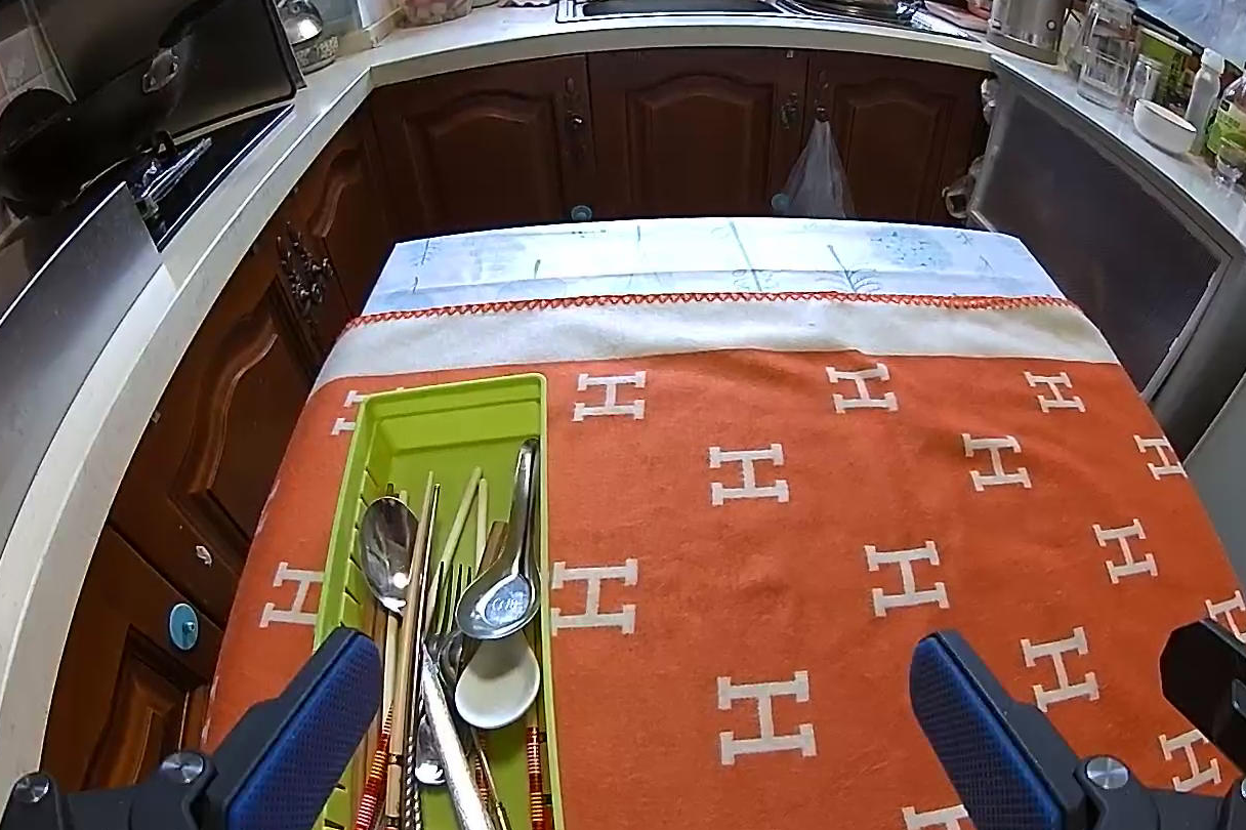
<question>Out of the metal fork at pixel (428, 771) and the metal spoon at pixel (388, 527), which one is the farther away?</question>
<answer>The metal spoon.</answer>
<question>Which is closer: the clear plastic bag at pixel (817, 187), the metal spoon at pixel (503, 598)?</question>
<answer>The metal spoon.</answer>
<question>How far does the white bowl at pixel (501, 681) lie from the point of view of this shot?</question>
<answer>0.285 m.</answer>
